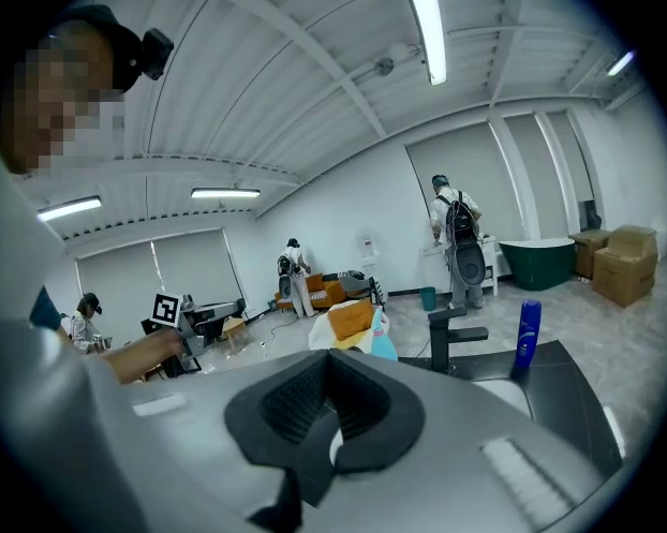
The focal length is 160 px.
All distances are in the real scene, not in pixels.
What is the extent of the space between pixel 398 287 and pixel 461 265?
1436 mm

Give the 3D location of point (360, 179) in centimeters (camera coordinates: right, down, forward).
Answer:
(51.4, -161.7, 278.8)

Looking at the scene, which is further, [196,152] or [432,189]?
[432,189]

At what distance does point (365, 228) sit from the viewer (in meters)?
2.984

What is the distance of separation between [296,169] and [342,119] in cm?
141.2

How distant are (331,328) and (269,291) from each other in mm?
3169

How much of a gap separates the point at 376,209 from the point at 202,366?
4171mm

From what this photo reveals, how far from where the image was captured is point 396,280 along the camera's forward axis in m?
2.924

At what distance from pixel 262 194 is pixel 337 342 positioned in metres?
3.599

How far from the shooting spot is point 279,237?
412.6 centimetres

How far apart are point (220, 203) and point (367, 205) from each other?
9.066 feet

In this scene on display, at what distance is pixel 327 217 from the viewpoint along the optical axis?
3308 millimetres

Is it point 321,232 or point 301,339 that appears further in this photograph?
point 321,232

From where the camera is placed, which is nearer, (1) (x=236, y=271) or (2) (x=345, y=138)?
(2) (x=345, y=138)

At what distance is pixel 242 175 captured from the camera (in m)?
2.160

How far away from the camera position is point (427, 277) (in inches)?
86.30

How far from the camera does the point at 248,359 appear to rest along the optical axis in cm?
208.6

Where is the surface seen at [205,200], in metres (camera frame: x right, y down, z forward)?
(-2.629, -1.383, 2.662)

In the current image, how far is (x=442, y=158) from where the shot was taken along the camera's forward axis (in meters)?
2.119

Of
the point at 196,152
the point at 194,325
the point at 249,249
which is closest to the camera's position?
the point at 194,325

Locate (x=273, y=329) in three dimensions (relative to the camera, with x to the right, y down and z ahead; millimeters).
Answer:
(-1204, 1287, 3038)

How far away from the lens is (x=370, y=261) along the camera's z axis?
2.826 meters

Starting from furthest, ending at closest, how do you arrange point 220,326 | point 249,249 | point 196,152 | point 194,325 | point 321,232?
point 249,249 → point 321,232 → point 196,152 → point 220,326 → point 194,325
